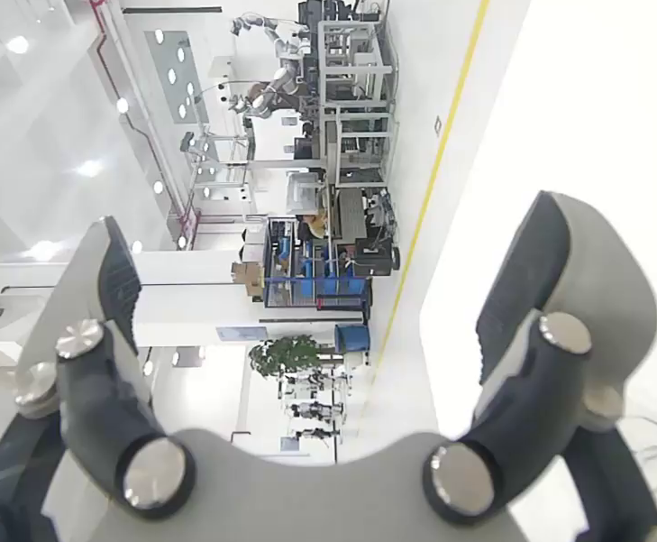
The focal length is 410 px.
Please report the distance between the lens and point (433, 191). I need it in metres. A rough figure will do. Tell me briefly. From the viewpoint of this photo, point (433, 191) is 3.0 m away.
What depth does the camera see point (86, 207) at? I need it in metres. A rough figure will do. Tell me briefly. In camera coordinates, point (86, 207) has a depth of 6.1 m.
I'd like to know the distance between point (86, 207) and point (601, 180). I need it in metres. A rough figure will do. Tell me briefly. Measured point to point, point (86, 207) and point (601, 180) are 7.1 m apart.
